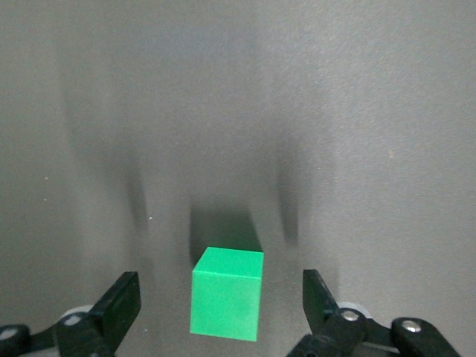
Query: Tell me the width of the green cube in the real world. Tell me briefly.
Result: About 1.4 inches across.
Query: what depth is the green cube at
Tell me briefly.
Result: Roughly 5.6 inches from the viewpoint.
